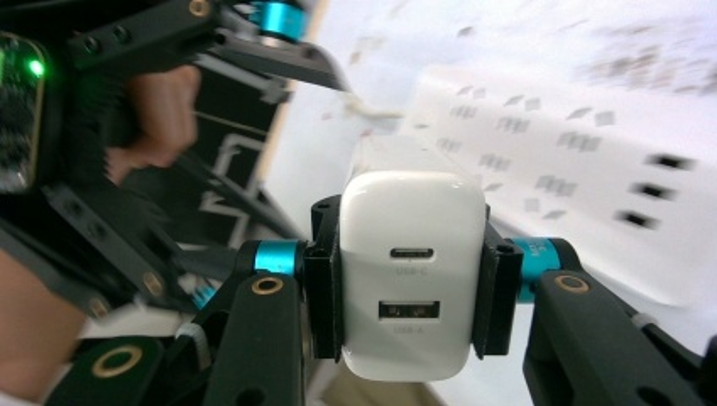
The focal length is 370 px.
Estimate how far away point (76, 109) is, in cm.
13.5
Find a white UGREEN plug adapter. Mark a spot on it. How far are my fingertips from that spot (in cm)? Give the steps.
Where the fingertips would meet: pixel (386, 230), depth ≈ 11.2 cm
White UGREEN plug adapter: pixel (411, 222), depth ≈ 7.8 cm
Forward = object depth − fingertip depth = 7.8 − 11.2 = -3.4 cm
Right of the fingertips ≈ 0.3 cm
Down from the fingertips ≈ -0.4 cm
Distance = √(forward² + right² + down²) = √((-3.4)² + 0.3² + (-0.4)²) = 3.4 cm
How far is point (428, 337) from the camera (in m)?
0.09
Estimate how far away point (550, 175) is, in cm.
19.5
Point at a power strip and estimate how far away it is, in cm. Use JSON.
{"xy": [591, 158], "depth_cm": 18.1}
